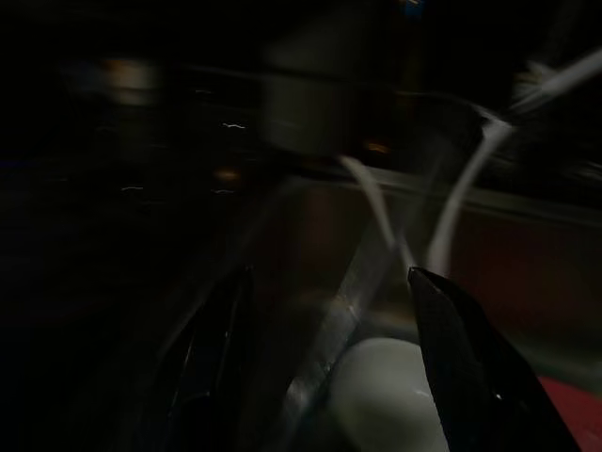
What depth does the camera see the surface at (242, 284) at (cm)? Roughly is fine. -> It's 10 cm away.
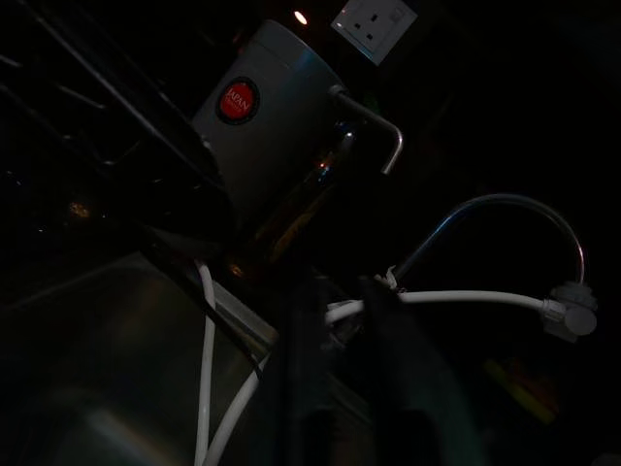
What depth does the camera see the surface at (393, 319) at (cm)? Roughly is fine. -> It's 8 cm away.
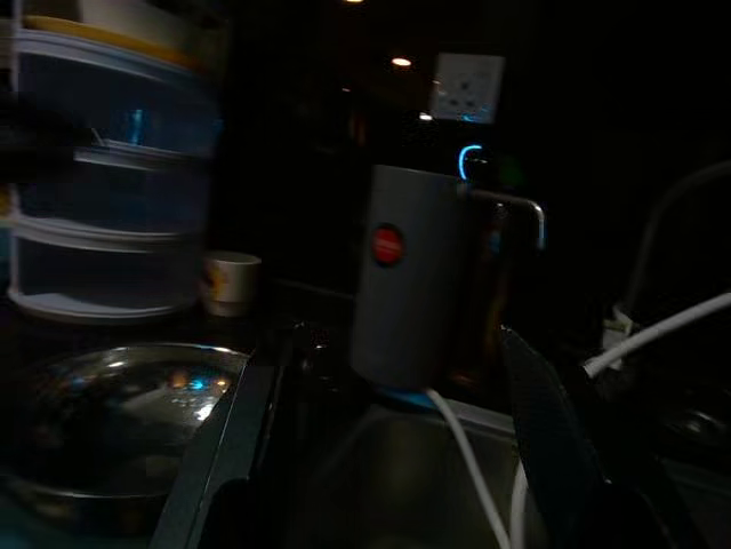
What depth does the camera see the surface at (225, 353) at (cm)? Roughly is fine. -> It's 45 cm away.
